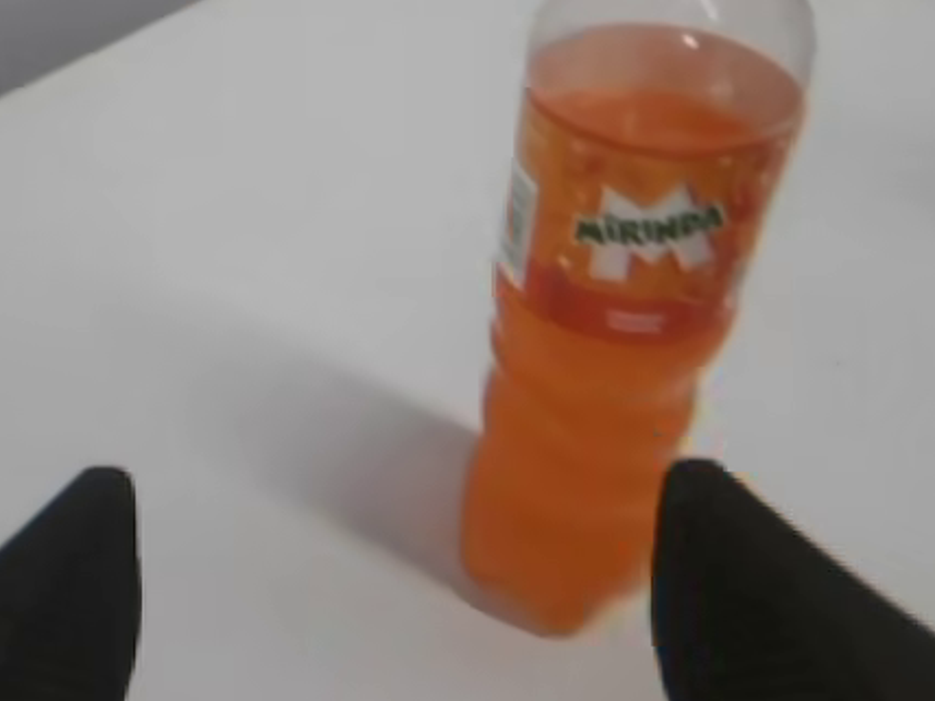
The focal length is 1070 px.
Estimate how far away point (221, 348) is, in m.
0.406
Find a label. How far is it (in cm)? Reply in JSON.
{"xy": [628, 241], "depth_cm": 22.8}
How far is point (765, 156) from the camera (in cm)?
22.3
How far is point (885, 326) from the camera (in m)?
0.428
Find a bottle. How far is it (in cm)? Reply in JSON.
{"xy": [671, 44], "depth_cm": 22.3}
